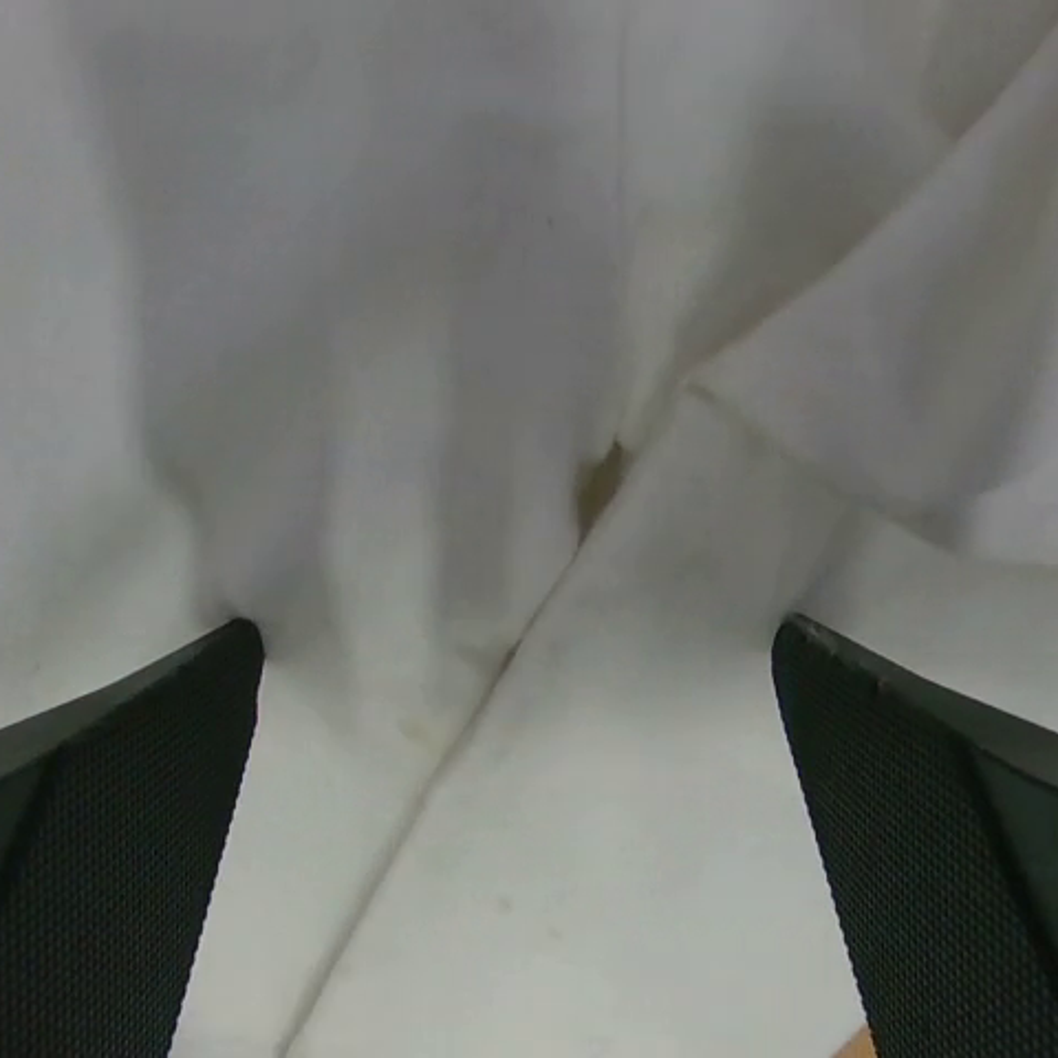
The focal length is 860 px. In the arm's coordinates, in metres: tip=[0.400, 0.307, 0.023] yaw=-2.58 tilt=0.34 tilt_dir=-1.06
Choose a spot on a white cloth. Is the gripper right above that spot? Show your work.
White cloth: pixel (261, 309)
Going straight down, the gripper lands at: (517, 635)
Gap right in the image ≈ -0.036 m
Gap up in the image ≈ 0.059 m
Image right, in the arm's axes = (cos(yaw), sin(yaw)) = (cos(-2.58), sin(-2.58)) = (-0.846, -0.533)
Image up, in the arm's axes = (-sin(yaw), cos(yaw)) = (0.533, -0.846)
Move = gap right × image right + gap up × image up = -0.036 × (-0.846, -0.533) + 0.059 × (0.533, -0.846) = (0.062, -0.031) m
Target = tip + move = (0.400, 0.307) + (0.062, -0.031) = (0.462, 0.276) m
Distance to move = √(0.062² + (-0.031)²) = 0.069 m
Lined up (within 0.02 m)? 0.069 ≥ 0.02, so no
